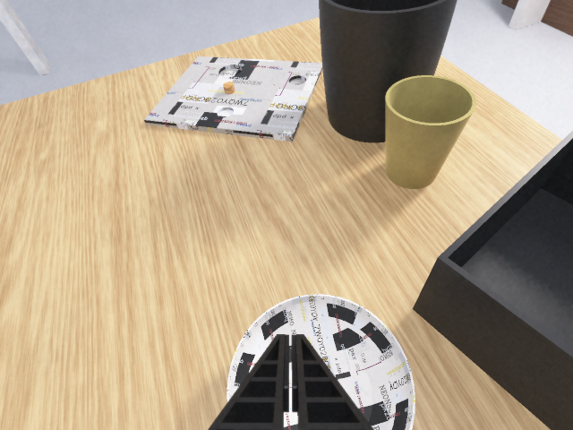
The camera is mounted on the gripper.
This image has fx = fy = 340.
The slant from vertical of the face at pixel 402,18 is 0 degrees.
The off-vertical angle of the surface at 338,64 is 3 degrees.
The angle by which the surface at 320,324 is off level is 46 degrees.
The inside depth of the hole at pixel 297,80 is 0.7 centimetres.
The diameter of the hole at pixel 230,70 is 3.7 centimetres.
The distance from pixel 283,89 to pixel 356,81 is 16.0 centimetres.
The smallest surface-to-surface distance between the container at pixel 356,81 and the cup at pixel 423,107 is 0.8 centimetres.
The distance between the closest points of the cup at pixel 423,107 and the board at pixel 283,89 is 11.4 centimetres.
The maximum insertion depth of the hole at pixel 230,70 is 0.7 centimetres.
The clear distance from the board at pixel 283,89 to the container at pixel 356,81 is 2.9 centimetres.
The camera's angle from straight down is 38 degrees.
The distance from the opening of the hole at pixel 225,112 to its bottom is 0.5 centimetres.
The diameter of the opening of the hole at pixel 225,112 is 2.3 centimetres.
